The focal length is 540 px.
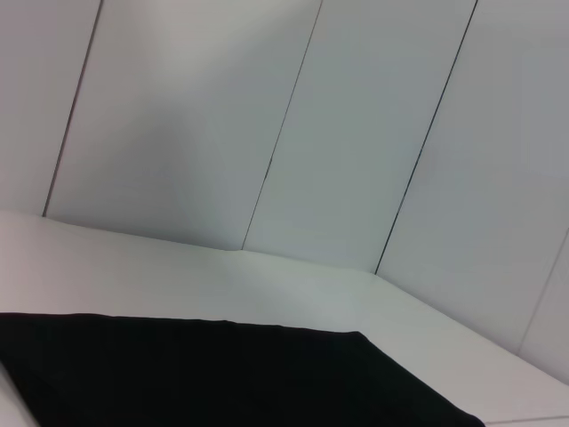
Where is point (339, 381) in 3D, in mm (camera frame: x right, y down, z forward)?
(71, 192, 634)

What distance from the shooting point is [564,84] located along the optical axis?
1043mm

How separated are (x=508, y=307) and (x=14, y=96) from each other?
94.5cm

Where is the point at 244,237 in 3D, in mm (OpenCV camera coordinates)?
(-71, 41, 1110)

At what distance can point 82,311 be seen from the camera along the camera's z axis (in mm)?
602

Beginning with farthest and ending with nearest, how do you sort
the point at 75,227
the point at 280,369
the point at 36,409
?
the point at 75,227, the point at 280,369, the point at 36,409

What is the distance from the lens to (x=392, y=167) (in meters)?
1.260

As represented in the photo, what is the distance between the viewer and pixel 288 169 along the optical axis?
43.86 inches

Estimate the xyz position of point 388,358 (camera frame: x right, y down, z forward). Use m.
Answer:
(0.155, 0.200, 0.765)

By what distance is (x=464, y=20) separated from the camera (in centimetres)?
122.8

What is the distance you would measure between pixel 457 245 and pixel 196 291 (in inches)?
25.20

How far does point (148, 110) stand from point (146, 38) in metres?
0.116

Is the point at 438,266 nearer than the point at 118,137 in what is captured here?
No

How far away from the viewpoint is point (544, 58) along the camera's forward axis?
3.562ft

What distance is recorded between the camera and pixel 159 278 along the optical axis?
30.92 inches

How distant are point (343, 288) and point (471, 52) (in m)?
0.612

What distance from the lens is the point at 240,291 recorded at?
851 millimetres

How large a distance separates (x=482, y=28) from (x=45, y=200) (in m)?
0.975

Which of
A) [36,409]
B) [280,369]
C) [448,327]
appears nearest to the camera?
[36,409]

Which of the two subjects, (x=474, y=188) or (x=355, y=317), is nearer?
(x=355, y=317)

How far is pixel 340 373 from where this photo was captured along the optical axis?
2.164 feet

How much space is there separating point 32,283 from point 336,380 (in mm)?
369

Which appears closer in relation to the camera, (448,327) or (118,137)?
(118,137)
